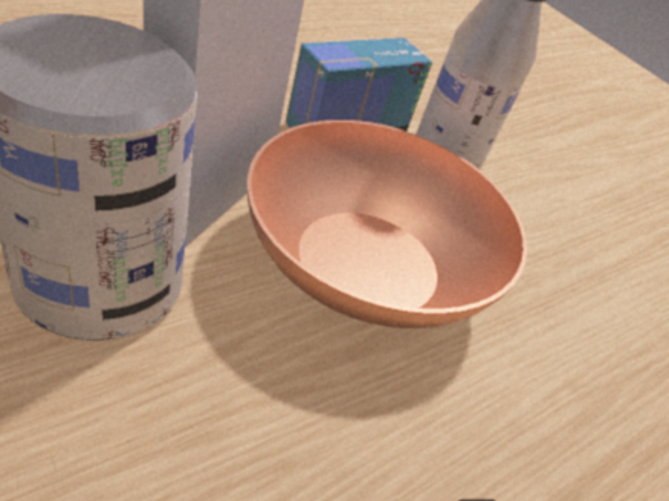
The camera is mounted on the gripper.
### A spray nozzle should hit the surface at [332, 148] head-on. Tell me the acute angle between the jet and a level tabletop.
28 deg

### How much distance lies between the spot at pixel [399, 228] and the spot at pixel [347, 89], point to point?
3.8 inches

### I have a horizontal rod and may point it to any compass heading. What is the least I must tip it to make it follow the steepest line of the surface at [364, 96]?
90 deg

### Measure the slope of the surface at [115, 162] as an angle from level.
90 deg

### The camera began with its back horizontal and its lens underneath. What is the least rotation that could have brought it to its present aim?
49 deg

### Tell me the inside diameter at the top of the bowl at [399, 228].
5.4 inches

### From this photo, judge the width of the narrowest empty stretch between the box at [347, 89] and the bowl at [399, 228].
1.5 inches

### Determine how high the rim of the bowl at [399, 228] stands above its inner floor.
1.6 inches

